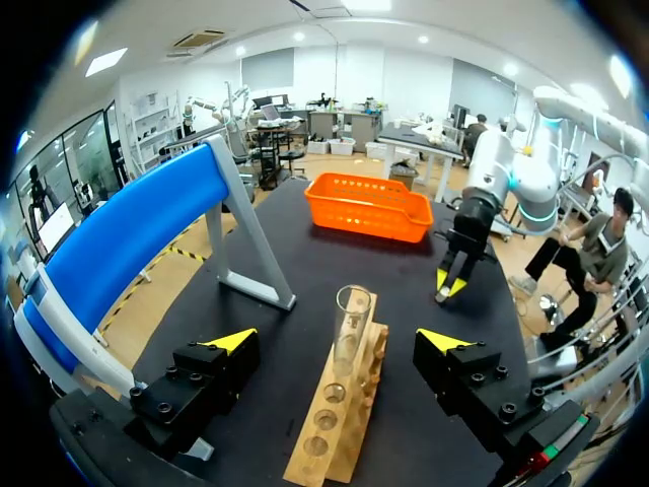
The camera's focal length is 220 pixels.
Distance of the surface at <281, 155> from the lens in millimetres? Roughly is fine. Don't use digits. two thousand three hundred twenty-one millimetres
The surface at <405, 166> is how far from the camera in millimetres? Roughly is fine. Don't use digits. two thousand three hundred eighty-three millimetres
Can you tell how far the surface at <452, 248> is from the camera in millimetres? Roughly is fine. Don't use digits. three hundred fifty-eight millimetres
Depth estimate for the surface at <179, 215>, please. Give it in millimetres. Roughly is fine. Don't use digits. one hundred sixty-three millimetres
